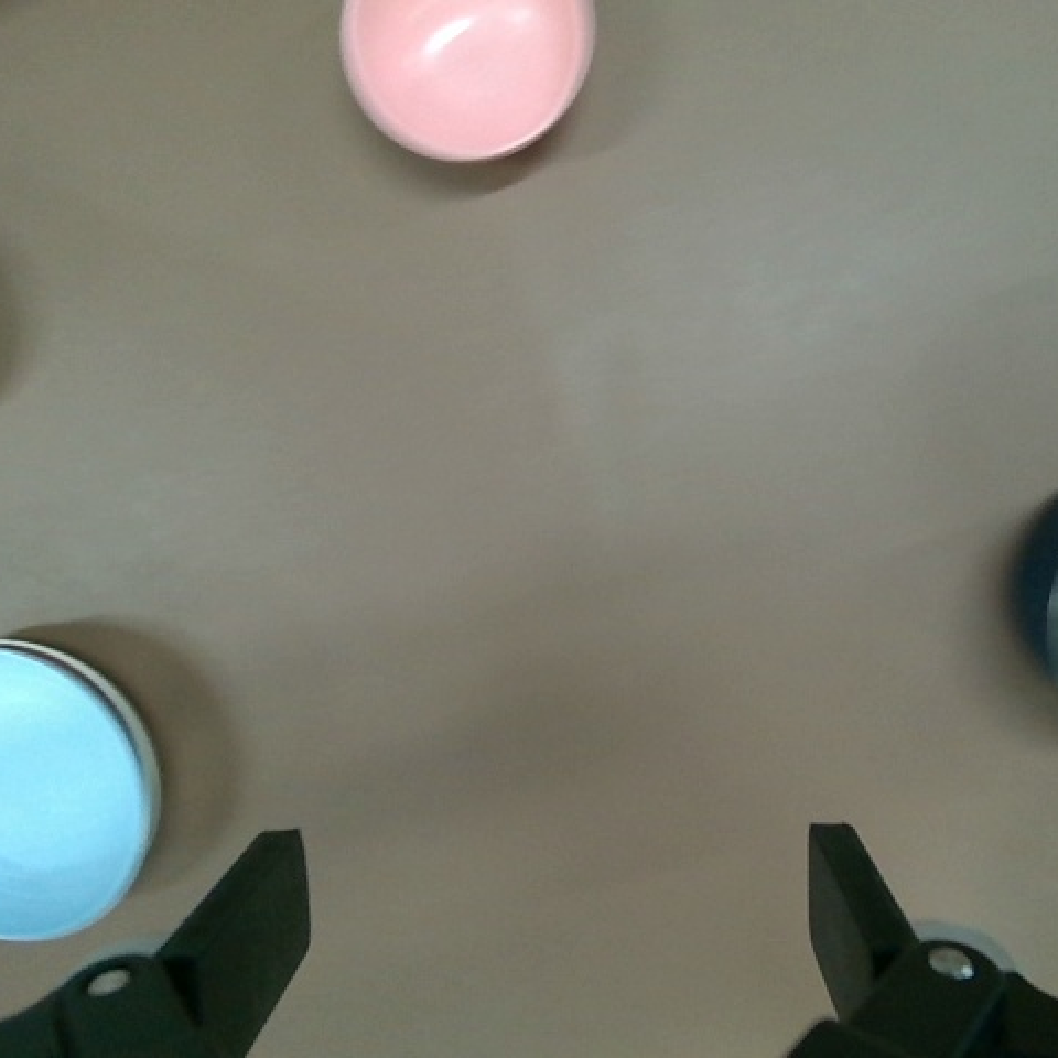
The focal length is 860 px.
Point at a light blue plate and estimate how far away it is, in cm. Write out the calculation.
Pixel: (29, 781)
Edge pixels: (31, 646), (31, 937)
Apparent size = 937 - 646 = 291 px
Physical size ≈ 19.5 cm
Depth = focal length · physical size / apparent size = 860 · 19.5 / 291 = 57.6 cm
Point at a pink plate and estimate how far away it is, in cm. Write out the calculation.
Pixel: (461, 78)
Edge pixels: (349, 80), (583, 80)
Apparent size = 583 - 349 = 234 px
Physical size ≈ 13.5 cm
Depth = focal length · physical size / apparent size = 860 · 13.5 / 234 = 49.6 cm
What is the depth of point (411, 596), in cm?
56.7
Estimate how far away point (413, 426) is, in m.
0.552
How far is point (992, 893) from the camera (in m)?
0.575
